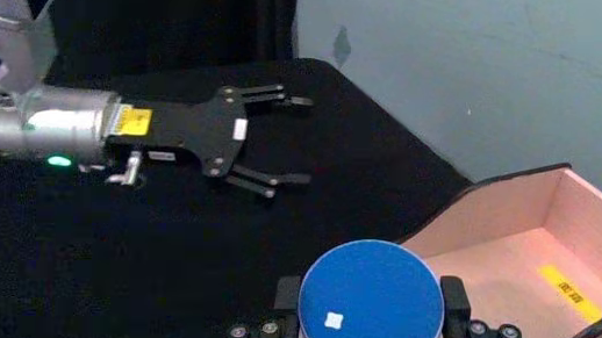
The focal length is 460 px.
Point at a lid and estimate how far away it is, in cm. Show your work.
Position in the image: (371, 306)
Edge pixels: (299, 307), (443, 307)
Size in the image = 443 - 299 = 144 px
Real size ≈ 4.6 cm
Distance = focal length × real size / size in the image = 460 × 4.6 / 144 = 14.7 cm
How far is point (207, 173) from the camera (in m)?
0.321
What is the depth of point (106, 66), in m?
0.854
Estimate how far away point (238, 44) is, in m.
0.948
